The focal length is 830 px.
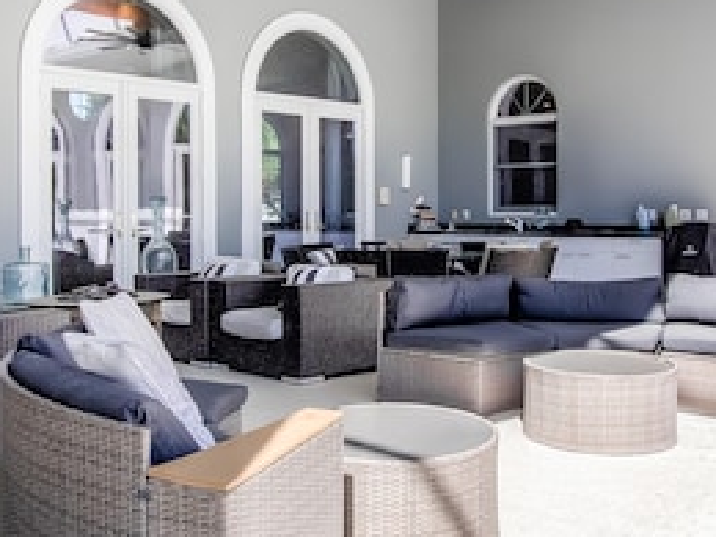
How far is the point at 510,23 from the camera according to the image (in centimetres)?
929

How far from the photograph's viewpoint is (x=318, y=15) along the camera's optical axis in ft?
28.0

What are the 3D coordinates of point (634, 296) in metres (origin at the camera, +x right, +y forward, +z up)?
(1.58, 4.73, -0.15)

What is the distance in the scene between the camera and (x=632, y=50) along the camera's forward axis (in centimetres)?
836

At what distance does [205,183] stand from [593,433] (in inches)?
194

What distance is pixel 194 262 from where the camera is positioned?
7652mm

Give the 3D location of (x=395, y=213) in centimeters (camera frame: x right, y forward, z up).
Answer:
(44, 956, 65)

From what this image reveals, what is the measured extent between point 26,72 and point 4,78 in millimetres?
169

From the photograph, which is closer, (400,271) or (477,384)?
(477,384)

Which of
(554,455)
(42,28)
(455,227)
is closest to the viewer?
(554,455)

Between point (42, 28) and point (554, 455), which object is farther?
point (42, 28)

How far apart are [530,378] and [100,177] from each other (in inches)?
177

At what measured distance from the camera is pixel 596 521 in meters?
2.91

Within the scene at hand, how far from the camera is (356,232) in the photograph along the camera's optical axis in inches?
361

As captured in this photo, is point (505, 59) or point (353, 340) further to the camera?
point (505, 59)

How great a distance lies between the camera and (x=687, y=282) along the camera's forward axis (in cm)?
473

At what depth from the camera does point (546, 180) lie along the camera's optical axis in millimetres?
9171

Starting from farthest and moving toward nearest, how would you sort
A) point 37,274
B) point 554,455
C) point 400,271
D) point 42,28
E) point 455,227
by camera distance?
point 455,227, point 400,271, point 42,28, point 37,274, point 554,455

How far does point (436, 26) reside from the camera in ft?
32.6

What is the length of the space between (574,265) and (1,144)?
4.31m

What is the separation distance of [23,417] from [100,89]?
5.37m

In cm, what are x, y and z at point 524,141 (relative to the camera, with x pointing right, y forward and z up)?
(191, 939, 146)

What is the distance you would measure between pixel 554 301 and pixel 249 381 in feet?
6.35
